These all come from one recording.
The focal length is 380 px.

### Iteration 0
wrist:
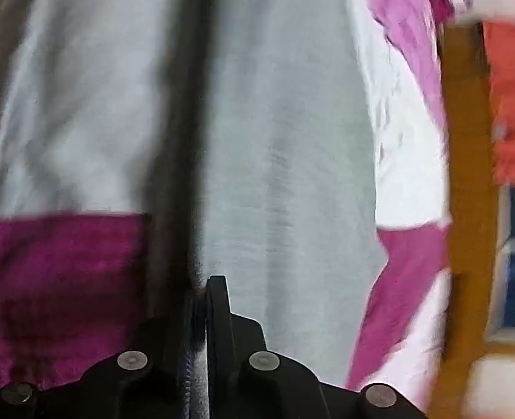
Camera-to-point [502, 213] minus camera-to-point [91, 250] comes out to 92.3 in.

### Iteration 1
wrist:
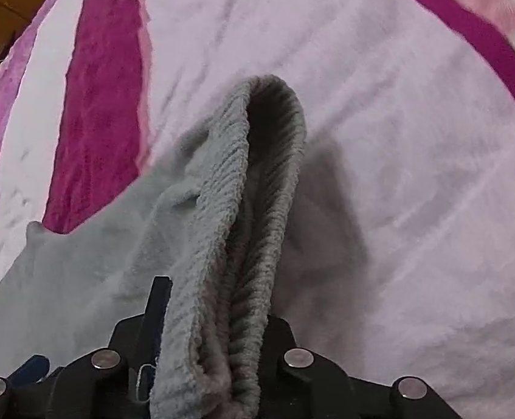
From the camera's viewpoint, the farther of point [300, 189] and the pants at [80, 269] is the pants at [80, 269].
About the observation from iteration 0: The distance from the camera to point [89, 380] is 2.7 in.
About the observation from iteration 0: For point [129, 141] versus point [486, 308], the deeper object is point [486, 308].

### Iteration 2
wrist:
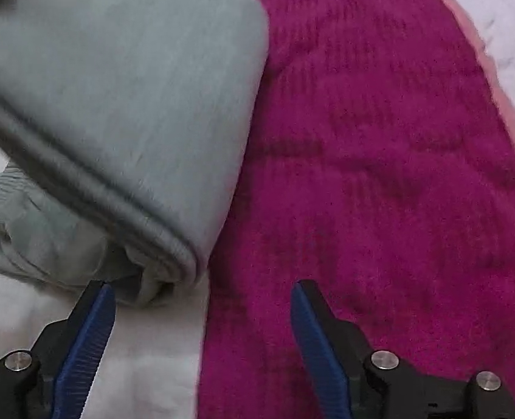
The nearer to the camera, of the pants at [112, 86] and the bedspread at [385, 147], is the pants.
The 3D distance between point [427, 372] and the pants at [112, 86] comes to 6.3 in.
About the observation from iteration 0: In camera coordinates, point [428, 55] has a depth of 37.1 in.
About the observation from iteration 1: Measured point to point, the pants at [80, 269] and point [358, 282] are 7.8 in apart.

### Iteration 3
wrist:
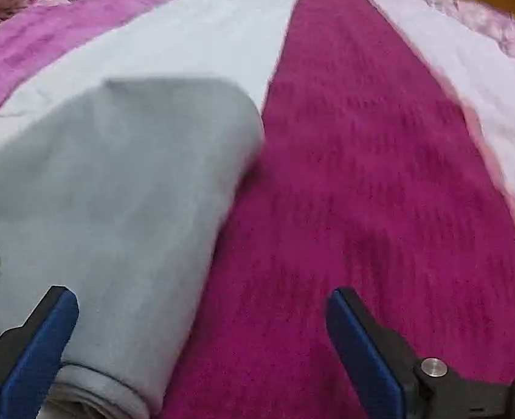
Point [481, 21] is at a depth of 27.8 in.
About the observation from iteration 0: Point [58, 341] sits 4.0 in from the camera.
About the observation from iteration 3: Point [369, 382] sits 3.4 in from the camera.
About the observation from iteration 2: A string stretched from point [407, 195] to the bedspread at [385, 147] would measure 1.2 in.
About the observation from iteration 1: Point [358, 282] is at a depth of 5.2 in.
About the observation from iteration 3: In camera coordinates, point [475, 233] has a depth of 7.2 in.
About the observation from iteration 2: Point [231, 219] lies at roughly 7.2 in from the camera.
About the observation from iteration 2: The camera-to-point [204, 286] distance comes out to 6.6 in.
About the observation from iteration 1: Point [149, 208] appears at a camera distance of 8.4 in.
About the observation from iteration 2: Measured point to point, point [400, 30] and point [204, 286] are 8.7 in apart.
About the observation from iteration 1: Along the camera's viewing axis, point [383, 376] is 4.4 in out.
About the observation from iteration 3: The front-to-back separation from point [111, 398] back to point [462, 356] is 1.5 in.
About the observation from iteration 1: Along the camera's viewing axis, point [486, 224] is 4.4 in out.
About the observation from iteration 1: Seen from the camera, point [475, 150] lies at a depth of 4.8 in.
